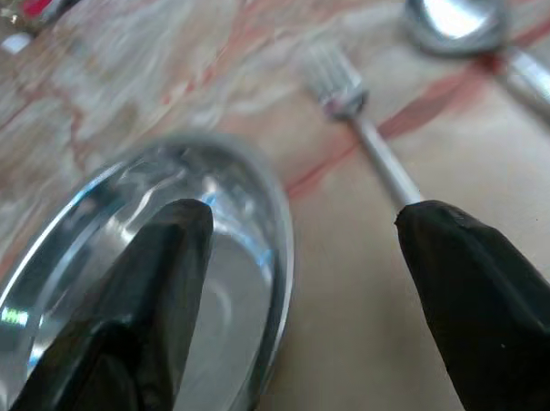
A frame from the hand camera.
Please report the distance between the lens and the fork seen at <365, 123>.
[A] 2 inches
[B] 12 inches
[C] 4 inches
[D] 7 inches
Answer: D
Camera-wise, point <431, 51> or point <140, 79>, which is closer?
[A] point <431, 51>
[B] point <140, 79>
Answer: A
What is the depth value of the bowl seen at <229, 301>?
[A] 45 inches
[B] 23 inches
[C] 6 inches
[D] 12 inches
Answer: C
